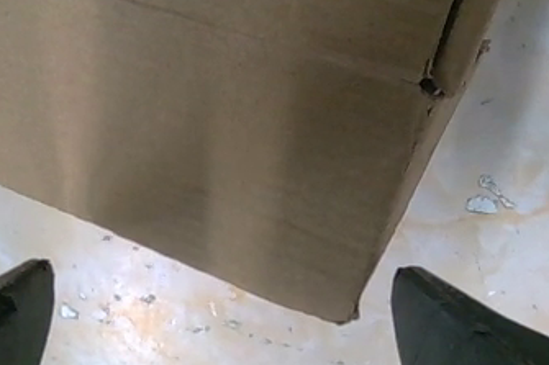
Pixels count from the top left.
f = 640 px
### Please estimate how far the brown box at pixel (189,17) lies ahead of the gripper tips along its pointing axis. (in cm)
2 cm

